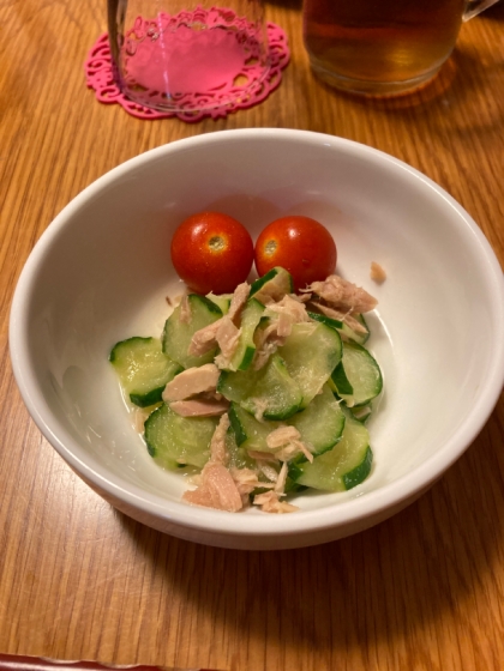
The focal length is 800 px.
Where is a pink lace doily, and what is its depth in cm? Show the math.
Position in the image: (190, 101)
Edges: (87, 74), (281, 77)
Size in pixels = sqrt((281 - 87)**2 + (77 - 74)**2) = 194 px
Real size ~ 8.8 cm
Depth = focal length * real size / size in pixels = 800 * 8.8 / 194 = 36.3 cm
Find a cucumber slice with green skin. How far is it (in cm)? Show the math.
Position in the image: (305, 421)
Edges: (233, 430), (343, 421)
Size in pixels = sqrt((343 - 233)**2 + (430 - 421)**2) = 110 px
Real size ~ 3.3 cm
Depth = focal length * real size / size in pixels = 800 * 3.3 / 110 = 24.0 cm
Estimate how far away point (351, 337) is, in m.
0.269
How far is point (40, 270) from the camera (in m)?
0.247
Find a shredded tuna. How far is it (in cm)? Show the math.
Position in the image: (220, 326)
Edges: (197, 355), (250, 288)
Size in pixels = sqrt((250 - 197)**2 + (355 - 288)**2) = 85 px
Real size ~ 2.7 cm
Depth = focal length * real size / size in pixels = 800 * 2.7 / 85 = 25.4 cm
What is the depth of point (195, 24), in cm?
36.2
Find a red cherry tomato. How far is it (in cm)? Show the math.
Position in the image: (211, 253)
Edges: (183, 222), (240, 282)
Size in pixels = sqrt((240 - 183)**2 + (282 - 222)**2) = 83 px
Real size ~ 2.9 cm
Depth = focal length * real size / size in pixels = 800 * 2.9 / 83 = 28.0 cm
